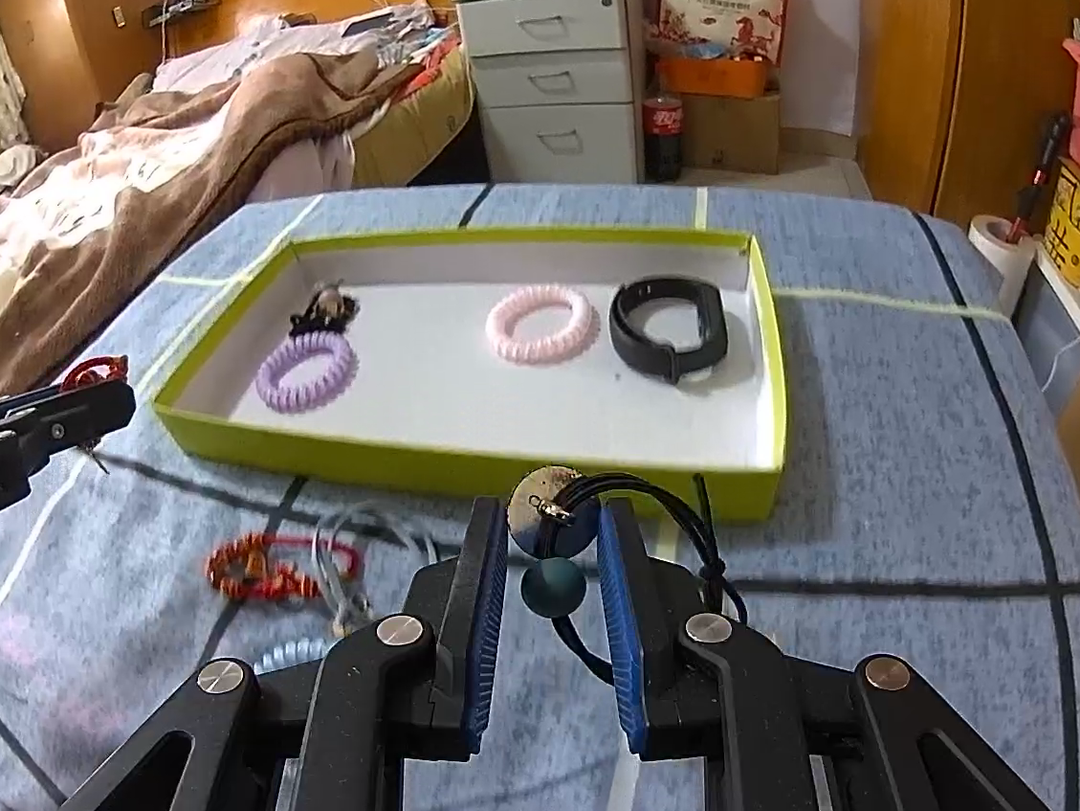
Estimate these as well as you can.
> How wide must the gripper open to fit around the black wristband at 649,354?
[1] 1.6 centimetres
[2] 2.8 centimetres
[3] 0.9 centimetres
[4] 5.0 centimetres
4
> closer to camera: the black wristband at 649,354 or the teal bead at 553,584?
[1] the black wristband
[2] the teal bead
2
